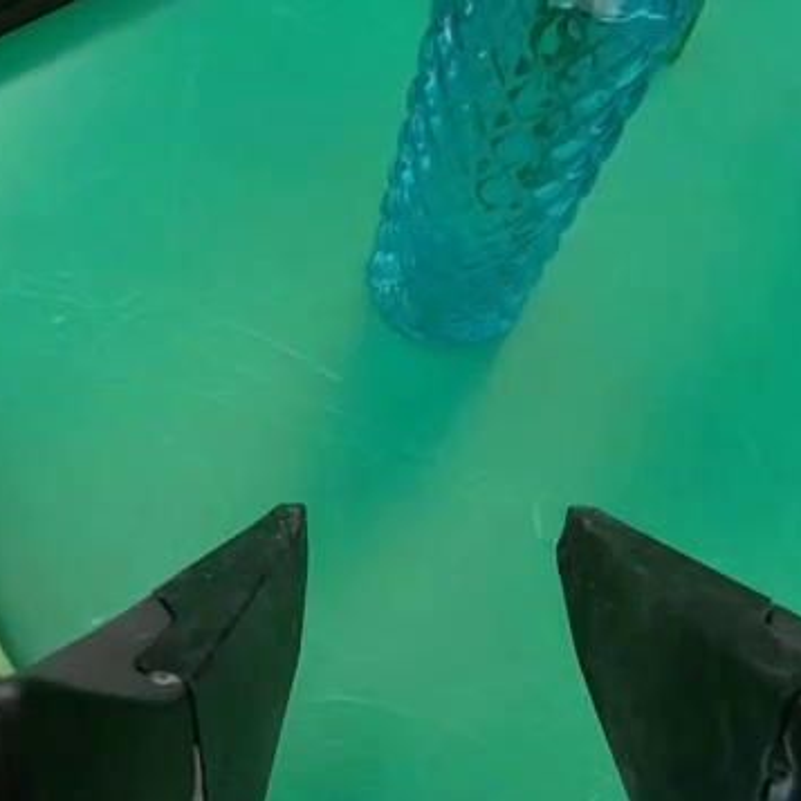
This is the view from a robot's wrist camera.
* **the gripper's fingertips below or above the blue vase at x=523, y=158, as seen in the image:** below
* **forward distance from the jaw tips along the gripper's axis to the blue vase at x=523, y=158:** 7.9 centimeters
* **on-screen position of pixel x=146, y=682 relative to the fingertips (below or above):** below
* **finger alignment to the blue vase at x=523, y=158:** right: 2.9 centimeters, up: 5.3 centimeters
